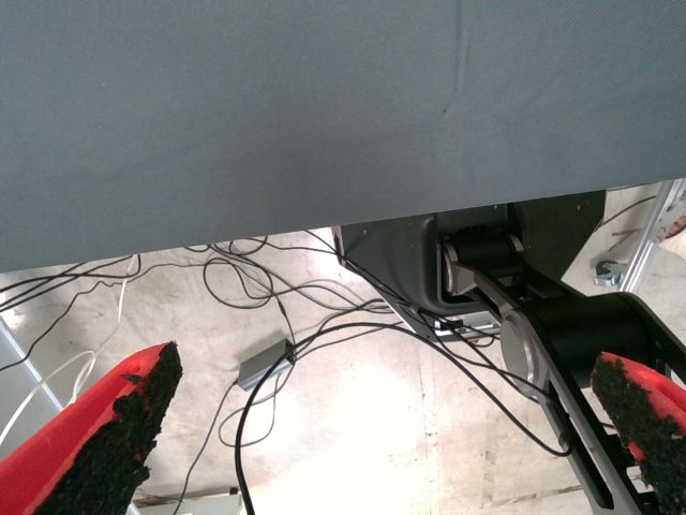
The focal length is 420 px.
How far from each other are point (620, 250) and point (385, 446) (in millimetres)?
1118

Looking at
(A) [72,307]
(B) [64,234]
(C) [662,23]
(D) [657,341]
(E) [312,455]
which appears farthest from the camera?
(E) [312,455]

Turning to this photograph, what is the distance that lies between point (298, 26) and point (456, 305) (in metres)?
0.822

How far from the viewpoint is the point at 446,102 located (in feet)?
0.786

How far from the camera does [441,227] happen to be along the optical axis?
929 millimetres

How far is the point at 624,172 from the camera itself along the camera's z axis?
0.273m

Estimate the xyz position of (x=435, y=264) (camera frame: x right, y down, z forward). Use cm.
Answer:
(19.4, 0.3, 95.0)

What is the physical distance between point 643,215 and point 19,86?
1.450m

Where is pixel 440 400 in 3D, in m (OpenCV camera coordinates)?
(0.337, 0.516, 1.567)

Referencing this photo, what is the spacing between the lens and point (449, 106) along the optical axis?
0.790ft

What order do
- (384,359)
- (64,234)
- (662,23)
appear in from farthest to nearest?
(384,359), (64,234), (662,23)

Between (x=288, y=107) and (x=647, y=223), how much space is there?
4.299 feet

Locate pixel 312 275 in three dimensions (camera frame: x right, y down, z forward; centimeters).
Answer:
(-11.0, 3.5, 122.6)

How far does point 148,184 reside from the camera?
0.249 m

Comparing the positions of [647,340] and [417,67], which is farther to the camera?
[647,340]

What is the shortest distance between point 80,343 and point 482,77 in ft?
4.673

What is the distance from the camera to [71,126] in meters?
0.228

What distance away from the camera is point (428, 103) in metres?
0.239

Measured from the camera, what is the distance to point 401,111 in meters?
0.240

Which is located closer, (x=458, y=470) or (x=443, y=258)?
(x=443, y=258)

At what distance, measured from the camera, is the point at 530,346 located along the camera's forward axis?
1.785 feet

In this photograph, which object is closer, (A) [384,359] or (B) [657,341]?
(B) [657,341]

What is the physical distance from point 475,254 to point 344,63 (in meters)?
0.733
